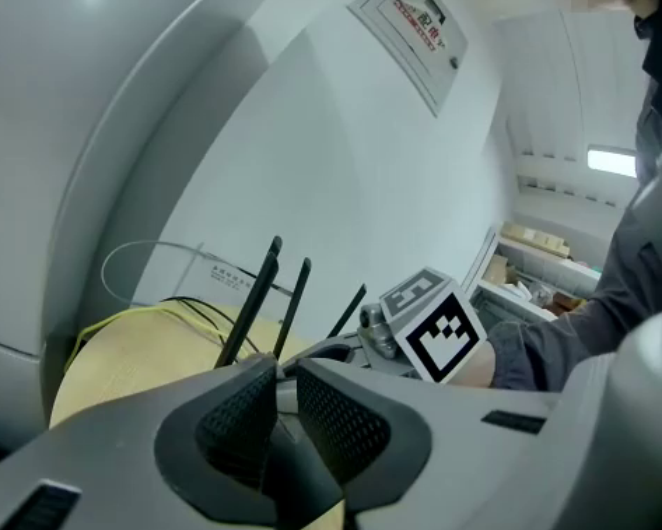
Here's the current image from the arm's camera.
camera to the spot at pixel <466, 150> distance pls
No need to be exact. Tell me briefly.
Roughly 826mm.

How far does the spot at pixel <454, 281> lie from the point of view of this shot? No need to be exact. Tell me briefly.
About 153mm.

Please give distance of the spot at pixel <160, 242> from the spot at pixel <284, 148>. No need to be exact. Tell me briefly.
Just about 372mm.

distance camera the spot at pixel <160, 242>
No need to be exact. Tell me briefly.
Maybe 383mm.

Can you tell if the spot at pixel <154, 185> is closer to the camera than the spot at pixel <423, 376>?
No

